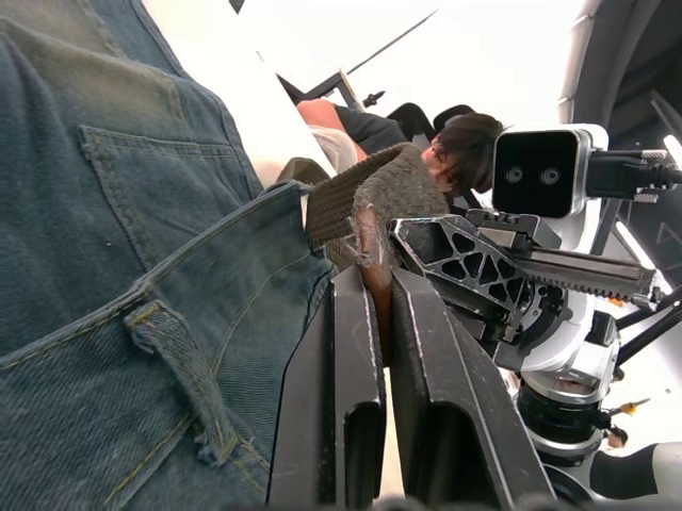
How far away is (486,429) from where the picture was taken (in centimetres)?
5.8

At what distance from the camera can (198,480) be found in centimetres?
13.5

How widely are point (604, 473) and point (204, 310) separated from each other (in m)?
0.277

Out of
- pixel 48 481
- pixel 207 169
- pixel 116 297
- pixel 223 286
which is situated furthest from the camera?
pixel 207 169

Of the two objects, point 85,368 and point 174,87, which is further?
point 174,87

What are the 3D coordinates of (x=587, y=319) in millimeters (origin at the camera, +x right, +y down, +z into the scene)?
(114, 30, 192)

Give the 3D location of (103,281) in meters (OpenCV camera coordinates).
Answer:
(-0.083, 0.010, 0.147)

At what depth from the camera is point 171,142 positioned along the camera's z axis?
9.69 inches

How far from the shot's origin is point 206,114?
30.5 cm

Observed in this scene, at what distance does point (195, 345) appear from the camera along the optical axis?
0.508 ft

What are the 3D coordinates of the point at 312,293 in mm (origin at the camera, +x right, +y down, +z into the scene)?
(-18, 25, 278)

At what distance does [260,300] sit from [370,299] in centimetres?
15.8

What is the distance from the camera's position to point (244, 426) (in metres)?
0.171

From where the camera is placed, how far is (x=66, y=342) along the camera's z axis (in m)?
0.117

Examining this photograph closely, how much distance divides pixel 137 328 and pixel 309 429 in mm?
96

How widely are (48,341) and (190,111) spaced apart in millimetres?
209

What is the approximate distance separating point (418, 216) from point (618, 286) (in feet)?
0.233

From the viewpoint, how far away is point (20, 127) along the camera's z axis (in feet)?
0.480

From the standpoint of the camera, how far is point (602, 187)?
174mm

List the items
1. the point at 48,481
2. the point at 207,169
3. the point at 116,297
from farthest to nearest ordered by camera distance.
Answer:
the point at 207,169 → the point at 116,297 → the point at 48,481

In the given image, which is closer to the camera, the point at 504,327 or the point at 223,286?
the point at 504,327
